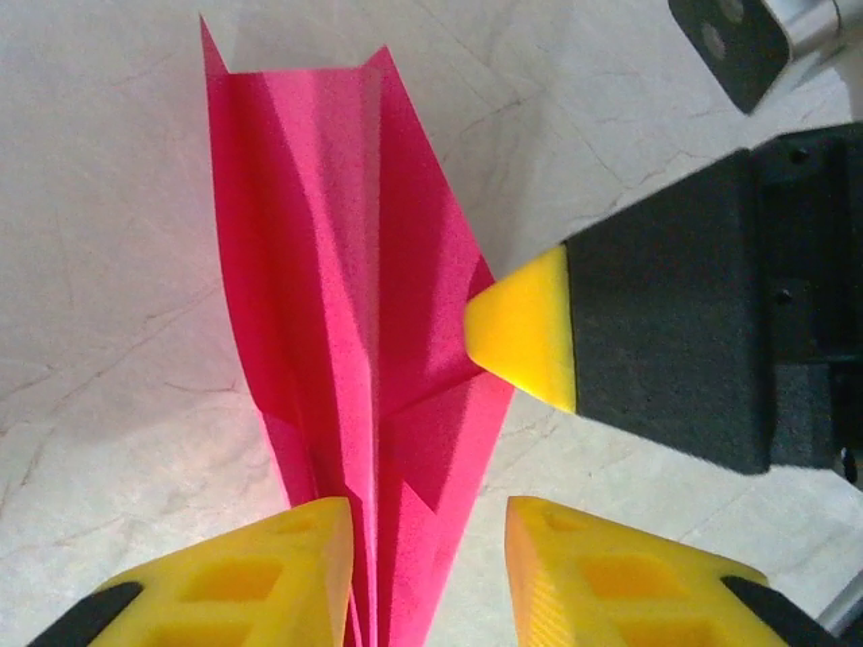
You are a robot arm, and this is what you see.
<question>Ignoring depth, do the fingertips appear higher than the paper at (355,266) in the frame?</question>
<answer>no</answer>
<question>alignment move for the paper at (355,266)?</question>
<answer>left: 0.7in and up: 1.0in</answer>
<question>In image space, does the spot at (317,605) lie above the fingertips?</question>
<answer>no</answer>
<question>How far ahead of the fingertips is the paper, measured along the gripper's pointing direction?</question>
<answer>2.6in</answer>
